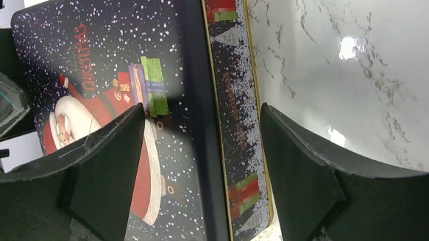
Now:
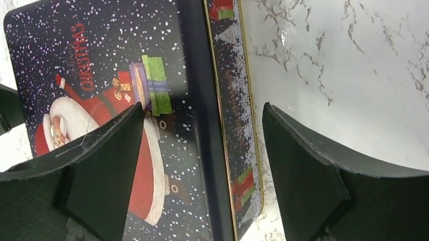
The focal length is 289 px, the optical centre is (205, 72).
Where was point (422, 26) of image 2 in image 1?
[363, 10]
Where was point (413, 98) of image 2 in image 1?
[364, 87]
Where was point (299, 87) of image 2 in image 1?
[266, 81]
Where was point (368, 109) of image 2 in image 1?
[325, 100]
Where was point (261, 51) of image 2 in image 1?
hidden
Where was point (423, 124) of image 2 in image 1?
[376, 114]
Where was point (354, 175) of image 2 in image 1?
on the gripper
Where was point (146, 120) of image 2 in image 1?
moved
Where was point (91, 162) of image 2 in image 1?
on the gripper
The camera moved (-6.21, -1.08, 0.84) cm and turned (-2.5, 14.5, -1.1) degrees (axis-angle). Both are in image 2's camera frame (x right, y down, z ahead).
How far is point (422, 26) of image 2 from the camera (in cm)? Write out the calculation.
In image 1: (363, 10)
Lens distortion: small
With the camera's turn undone = (363, 10) rotated by (2.5, -14.5, 1.1) degrees = (280, 5)
Disparity in x = 280 − 422 = -142 px
Pixels from centre = 280 − 205 = 75 px
Depth = (focal length × move right − pixels from centre × move ahead) / disparity = (289 × (-6.21) − 75 × 0.84) / (-142) = (-1794.69 − 63) / (-142) = -1857.69 / (-142) = 13.1 cm
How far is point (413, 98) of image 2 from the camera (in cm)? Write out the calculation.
In image 1: (364, 87)
Lens distortion: small
With the camera's turn undone = (364, 87) rotated by (2.5, -14.5, 1.1) degrees = (278, 76)
Disparity in x = 278 − 413 = -135 px
Pixels from centre = 278 − 205 = 73 px
Depth = (focal length × move right − pixels from centre × move ahead) / disparity = (289 × (-6.21) − 73 × 0.84) / (-135) = (-1794.69 − 61.32) / (-135) = -1856.01 / (-135) = 13.7 cm
